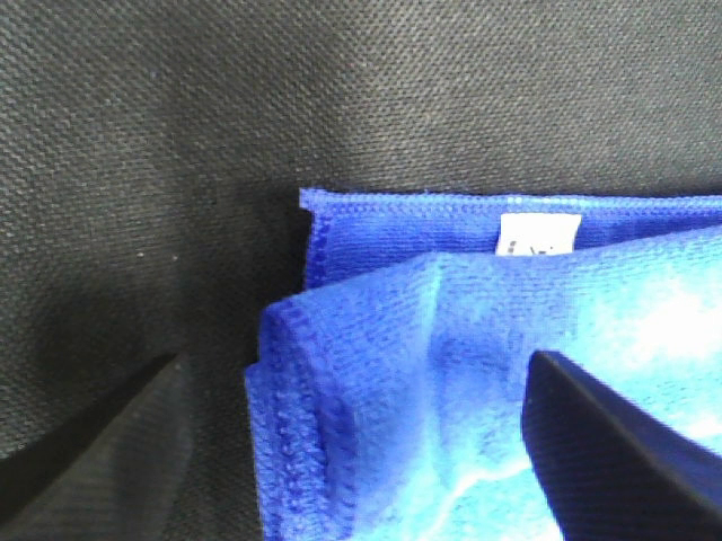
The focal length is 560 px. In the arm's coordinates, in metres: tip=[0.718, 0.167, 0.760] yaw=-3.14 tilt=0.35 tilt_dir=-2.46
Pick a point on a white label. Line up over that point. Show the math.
White label: pixel (530, 233)
Spot straight below the gripper: (358, 392)
Error right in the image ~ 0.058 m
Error up in the image ~ 0.031 m
Image right, in the arm's axes = (cos(yaw), sin(yaw)) = (cos(-3.14), sin(-3.14)) = (-1.000, -0.002)
Image up, in the arm's axes = (-sin(yaw), cos(yaw)) = (0.002, -1.000)
Move = error right * image right + error up * image up = 0.058 * (-1.000, -0.002) + 0.031 * (0.002, -1.000) = (-0.058, -0.031) m
New position = tip + move = (0.718, 0.167) + (-0.058, -0.031) = (0.660, 0.136) m
Length of the move = sqrt((-0.058)**2 + (-0.031)**2) = 0.066 m
Already lined up (within 0.02 m)? 0.066 >= 0.02, so no
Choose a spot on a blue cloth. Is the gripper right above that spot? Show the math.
Blue cloth: pixel (385, 386)
Spot straight below the gripper: (358, 392)
Error right in the image ~ 0.006 m
Error up in the image ~ 0.002 m
Image right, in the arm's axes = (cos(yaw), sin(yaw)) = (cos(-3.14), sin(-3.14)) = (-1.000, -0.002)
Image up, in the arm's axes = (-sin(yaw), cos(yaw)) = (0.002, -1.000)
Move = error right * image right + error up * image up = 0.006 * (-1.000, -0.002) + 0.002 * (0.002, -1.000) = (-0.006, -0.002) m
New position = tip + move = (0.718, 0.167) + (-0.006, -0.002) = (0.712, 0.165) m
Length of the move = sqrt((-0.006)**2 + (-0.002)**2) = 0.006 m
Lined up (within 0.02 m)? 0.006 < 0.02, so yes
